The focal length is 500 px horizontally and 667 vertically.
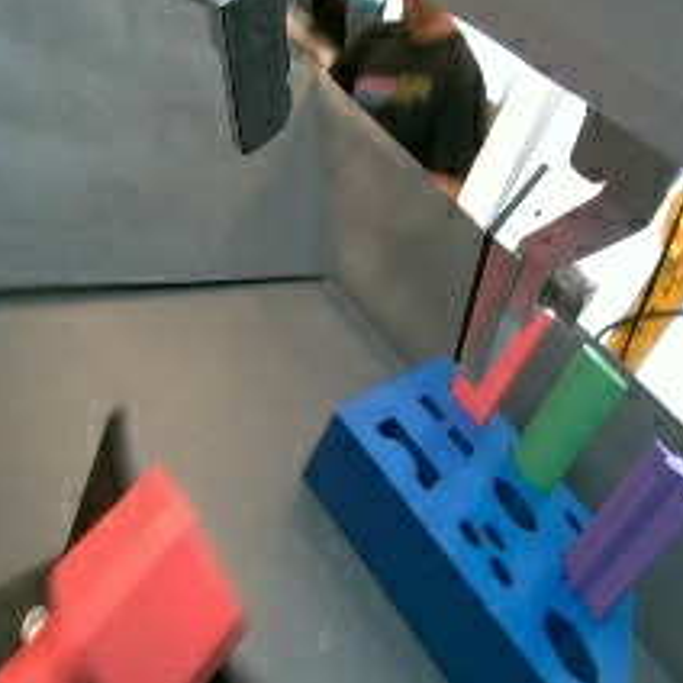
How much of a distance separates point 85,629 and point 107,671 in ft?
0.04

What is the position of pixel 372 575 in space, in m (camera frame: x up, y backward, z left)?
(-0.121, -0.349, -0.021)

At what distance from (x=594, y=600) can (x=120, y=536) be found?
345 millimetres

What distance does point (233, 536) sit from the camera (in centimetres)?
30.3

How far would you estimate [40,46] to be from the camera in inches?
13.55

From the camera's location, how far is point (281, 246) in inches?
22.05

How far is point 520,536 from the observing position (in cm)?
38.6

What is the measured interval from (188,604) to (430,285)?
465mm

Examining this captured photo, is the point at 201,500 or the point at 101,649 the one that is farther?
the point at 201,500

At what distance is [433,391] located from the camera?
0.47m

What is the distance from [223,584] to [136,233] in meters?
0.29

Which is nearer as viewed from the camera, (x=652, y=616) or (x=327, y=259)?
(x=652, y=616)

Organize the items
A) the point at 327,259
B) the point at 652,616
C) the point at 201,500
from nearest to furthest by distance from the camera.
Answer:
1. the point at 201,500
2. the point at 652,616
3. the point at 327,259

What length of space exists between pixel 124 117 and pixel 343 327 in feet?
0.92

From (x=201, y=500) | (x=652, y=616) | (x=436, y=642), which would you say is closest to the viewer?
(x=201, y=500)

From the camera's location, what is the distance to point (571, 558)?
39.1cm

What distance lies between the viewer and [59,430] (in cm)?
28.1

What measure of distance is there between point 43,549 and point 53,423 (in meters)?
0.06

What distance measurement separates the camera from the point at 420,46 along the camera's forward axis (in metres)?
1.23

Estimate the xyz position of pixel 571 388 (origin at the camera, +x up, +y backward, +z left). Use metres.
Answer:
(-0.030, -0.435, -0.199)

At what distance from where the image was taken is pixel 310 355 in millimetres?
493

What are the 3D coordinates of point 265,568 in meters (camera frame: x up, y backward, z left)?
(-0.102, -0.302, 0.045)

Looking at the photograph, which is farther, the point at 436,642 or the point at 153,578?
the point at 436,642
